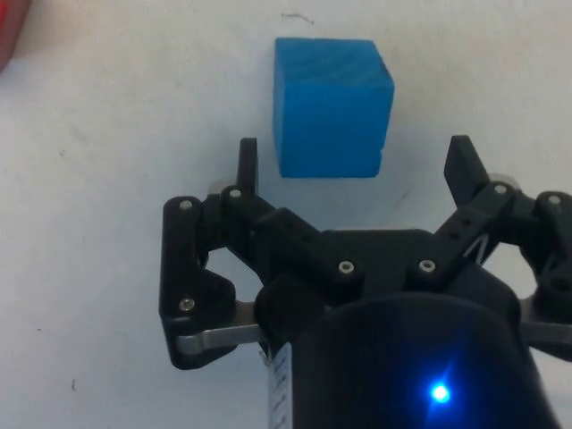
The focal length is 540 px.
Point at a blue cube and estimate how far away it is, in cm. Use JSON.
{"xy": [334, 87], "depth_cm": 23.1}
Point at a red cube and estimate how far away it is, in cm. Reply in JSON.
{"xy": [9, 27], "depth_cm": 22.2}
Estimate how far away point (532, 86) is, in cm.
29.7
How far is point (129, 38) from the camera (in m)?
0.26
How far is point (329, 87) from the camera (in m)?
0.23
